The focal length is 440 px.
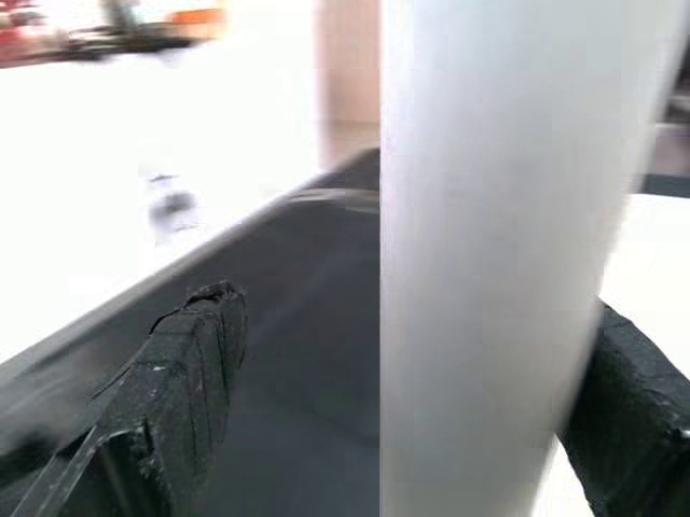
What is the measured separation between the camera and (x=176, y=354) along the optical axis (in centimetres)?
7.0

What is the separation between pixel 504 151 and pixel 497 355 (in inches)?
1.14

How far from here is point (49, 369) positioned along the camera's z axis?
359 mm

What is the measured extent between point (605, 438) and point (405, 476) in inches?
1.33

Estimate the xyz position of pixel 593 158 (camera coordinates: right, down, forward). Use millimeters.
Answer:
(29, -11, 52)

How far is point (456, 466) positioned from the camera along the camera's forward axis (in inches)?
2.90

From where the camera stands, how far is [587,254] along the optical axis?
0.191 feet

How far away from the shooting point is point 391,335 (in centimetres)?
7.2

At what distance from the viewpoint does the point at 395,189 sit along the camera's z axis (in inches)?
2.45

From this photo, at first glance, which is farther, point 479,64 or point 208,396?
point 208,396

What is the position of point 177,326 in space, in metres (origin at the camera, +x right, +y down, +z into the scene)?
(-0.030, 0.013, 0.079)

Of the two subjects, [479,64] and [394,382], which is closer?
[479,64]

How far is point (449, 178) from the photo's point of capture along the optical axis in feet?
0.183

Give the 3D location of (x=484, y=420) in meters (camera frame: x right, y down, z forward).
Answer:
(0.022, 0.026, 0.068)

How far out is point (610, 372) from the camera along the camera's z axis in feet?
0.226

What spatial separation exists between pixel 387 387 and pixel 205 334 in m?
0.034

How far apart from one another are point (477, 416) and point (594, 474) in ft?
0.077

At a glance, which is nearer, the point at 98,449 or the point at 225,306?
the point at 98,449

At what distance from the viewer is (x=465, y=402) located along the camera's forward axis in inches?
2.65

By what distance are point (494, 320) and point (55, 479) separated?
60 millimetres
